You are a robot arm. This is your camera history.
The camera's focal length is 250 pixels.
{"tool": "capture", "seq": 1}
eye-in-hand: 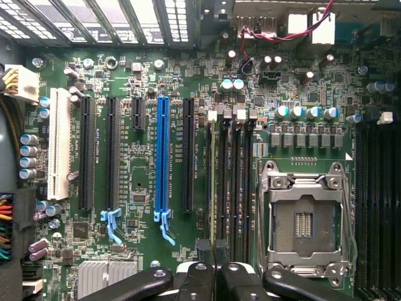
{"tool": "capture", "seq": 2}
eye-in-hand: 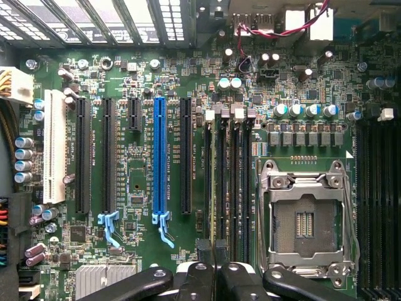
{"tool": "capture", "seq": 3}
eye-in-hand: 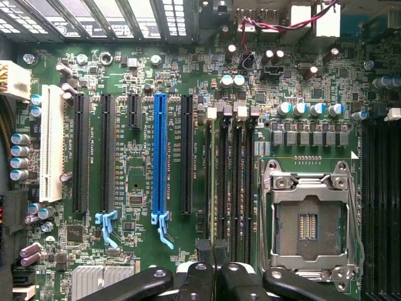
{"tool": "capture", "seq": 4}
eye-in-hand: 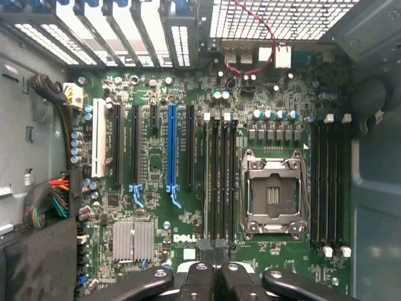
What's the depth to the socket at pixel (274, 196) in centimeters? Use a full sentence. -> Along the camera's viewing axis, the socket at pixel (274, 196) is 28.3cm out.
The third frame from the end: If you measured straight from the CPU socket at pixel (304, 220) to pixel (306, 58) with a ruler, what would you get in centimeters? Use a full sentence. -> The real-world distance between the CPU socket at pixel (304, 220) and pixel (306, 58) is approximately 13.3cm.
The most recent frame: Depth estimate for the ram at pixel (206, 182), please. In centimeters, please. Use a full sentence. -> The z-distance from the camera to the ram at pixel (206, 182) is 28.1cm.
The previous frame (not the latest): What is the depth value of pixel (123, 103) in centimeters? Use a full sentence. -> The camera's distance to pixel (123, 103) comes out to 19.6cm.
